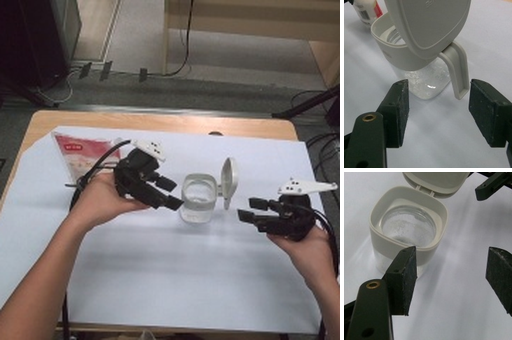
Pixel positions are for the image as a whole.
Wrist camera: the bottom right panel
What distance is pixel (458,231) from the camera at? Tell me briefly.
Estimated at 29.2 centimeters.
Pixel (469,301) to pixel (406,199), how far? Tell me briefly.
approx 17.4 centimeters
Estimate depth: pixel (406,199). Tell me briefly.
Depth: 18.1 centimeters.
